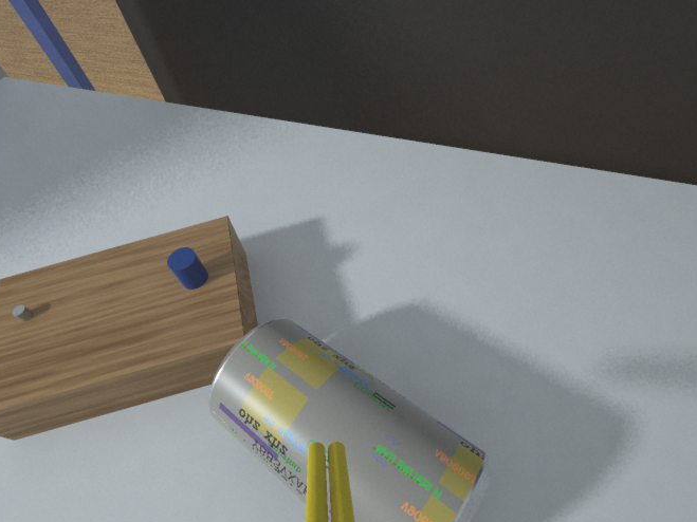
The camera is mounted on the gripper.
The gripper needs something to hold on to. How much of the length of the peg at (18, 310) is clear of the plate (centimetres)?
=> 0.8
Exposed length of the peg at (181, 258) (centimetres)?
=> 2.0
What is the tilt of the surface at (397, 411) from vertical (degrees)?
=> 53
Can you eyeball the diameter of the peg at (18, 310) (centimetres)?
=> 0.8
